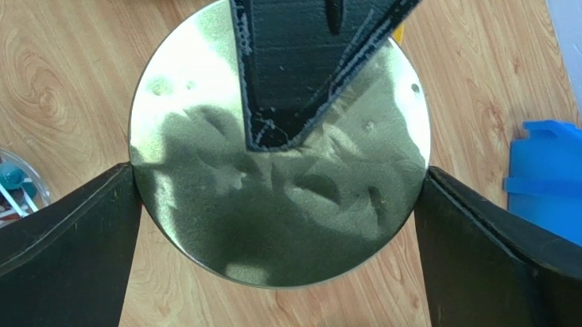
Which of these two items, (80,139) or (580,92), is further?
(580,92)

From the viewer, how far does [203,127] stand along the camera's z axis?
13.4cm

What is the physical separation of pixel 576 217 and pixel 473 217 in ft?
1.450

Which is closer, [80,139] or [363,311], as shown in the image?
[80,139]

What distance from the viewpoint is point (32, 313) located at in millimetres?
86

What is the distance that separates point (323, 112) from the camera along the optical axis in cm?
13.0

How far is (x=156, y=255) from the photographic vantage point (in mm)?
351

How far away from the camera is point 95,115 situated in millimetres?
325

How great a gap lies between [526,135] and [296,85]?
0.517 metres

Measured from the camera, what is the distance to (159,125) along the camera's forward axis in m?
0.135

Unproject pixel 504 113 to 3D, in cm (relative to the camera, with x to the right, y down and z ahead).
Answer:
(22.8, -5.5, 55.2)

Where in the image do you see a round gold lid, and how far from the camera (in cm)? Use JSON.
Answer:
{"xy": [296, 215], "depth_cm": 14.0}

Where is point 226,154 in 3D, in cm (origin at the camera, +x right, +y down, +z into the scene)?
(-1.7, -0.3, 13.6)

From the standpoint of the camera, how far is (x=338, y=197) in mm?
139

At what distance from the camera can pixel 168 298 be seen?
358mm

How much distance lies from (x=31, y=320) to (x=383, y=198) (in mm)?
88

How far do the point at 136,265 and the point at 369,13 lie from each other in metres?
0.277

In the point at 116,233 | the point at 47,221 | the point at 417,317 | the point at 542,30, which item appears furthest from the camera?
the point at 542,30
